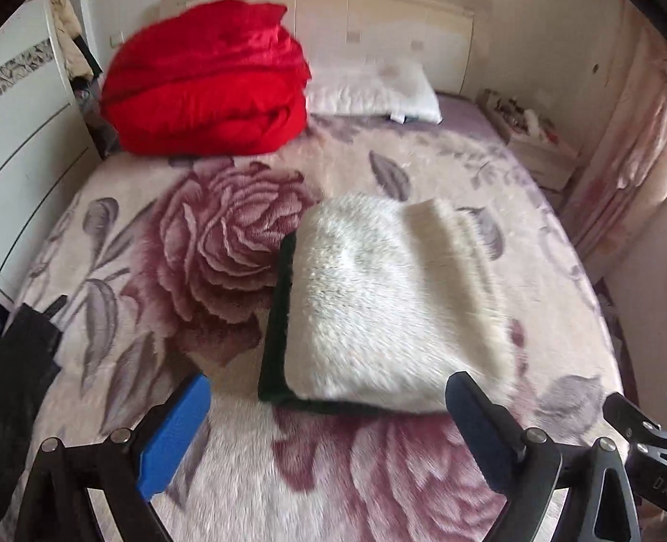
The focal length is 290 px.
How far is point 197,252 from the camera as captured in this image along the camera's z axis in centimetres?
59.4

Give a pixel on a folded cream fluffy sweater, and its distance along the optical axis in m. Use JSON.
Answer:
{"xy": [387, 308], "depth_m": 0.354}

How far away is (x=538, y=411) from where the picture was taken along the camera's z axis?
0.414m

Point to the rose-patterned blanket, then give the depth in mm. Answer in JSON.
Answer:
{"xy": [211, 251], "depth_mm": 598}

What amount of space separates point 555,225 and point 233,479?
105.7cm

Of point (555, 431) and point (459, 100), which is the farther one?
point (459, 100)

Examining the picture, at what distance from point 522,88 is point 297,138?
1.437m

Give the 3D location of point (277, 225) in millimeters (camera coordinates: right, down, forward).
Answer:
(-125, -102, 648)

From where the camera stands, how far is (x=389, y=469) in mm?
366

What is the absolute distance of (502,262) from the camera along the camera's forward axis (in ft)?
2.044

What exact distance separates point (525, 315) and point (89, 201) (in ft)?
4.235

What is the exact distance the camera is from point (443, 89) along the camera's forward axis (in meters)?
1.262

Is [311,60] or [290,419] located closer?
[290,419]

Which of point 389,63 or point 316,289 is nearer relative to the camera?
point 316,289

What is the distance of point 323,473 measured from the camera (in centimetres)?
35.8

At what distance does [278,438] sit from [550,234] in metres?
0.889

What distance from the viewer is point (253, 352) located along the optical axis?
0.470 metres

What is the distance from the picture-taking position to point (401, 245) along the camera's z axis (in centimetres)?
41.7

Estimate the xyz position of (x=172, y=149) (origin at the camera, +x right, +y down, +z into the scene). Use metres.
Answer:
(-0.485, -0.378, 0.739)
